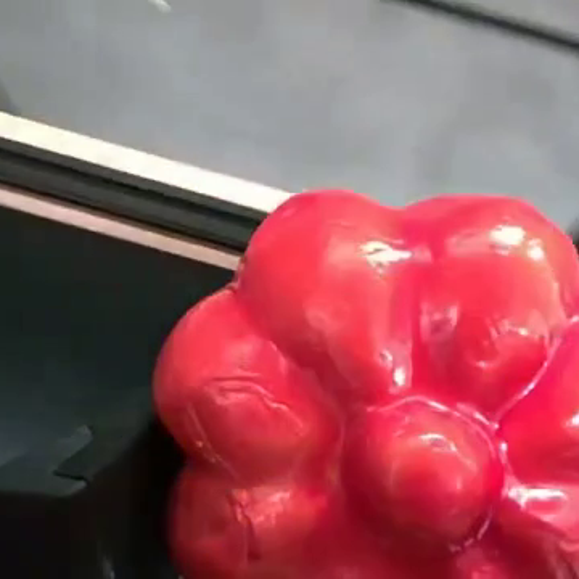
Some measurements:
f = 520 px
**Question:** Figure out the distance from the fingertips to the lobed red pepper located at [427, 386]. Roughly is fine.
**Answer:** 0.04 m

